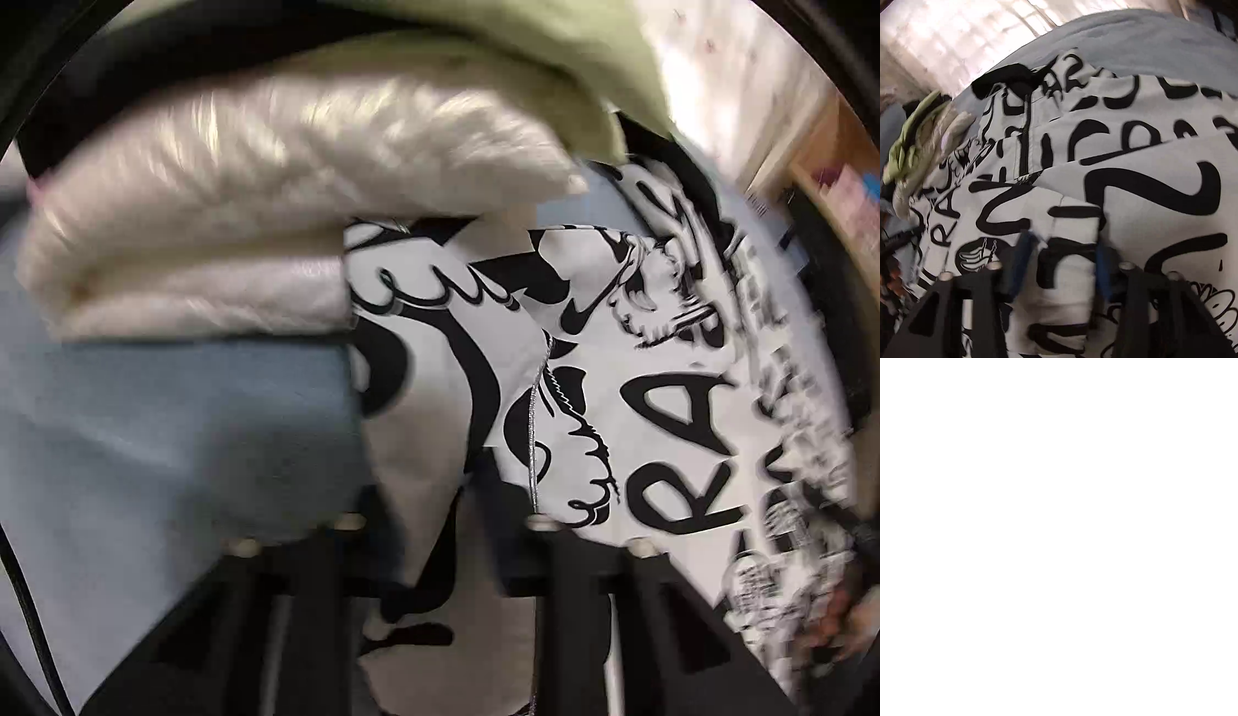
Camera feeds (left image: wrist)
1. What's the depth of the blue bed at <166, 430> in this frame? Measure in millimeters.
107 mm.
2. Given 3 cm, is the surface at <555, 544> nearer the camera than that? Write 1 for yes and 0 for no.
0
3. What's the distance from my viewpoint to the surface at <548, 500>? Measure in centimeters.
11 cm.
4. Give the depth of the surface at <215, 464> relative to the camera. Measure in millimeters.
108 mm.
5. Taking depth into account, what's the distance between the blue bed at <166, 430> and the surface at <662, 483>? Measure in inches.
9 in.
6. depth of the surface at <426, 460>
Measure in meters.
0.10 m.
